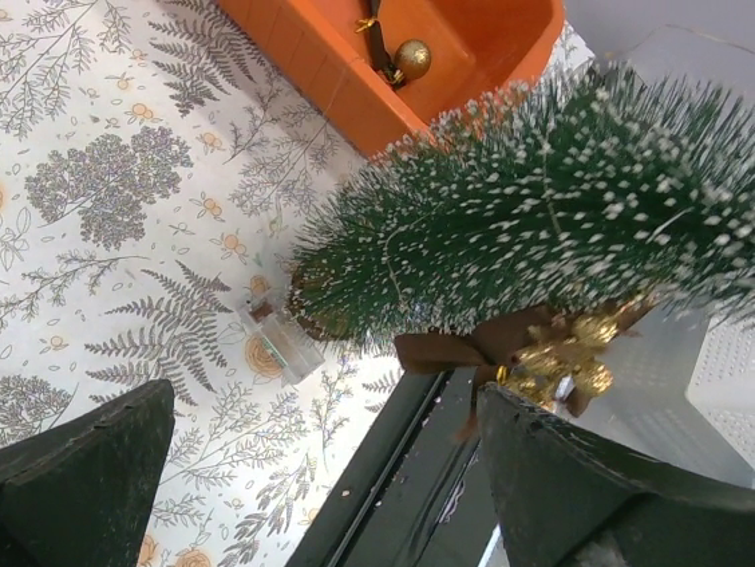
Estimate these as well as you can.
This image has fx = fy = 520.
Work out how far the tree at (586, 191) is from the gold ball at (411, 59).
426 millimeters
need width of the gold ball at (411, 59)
34 millimeters
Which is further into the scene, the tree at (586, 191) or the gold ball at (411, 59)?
The gold ball
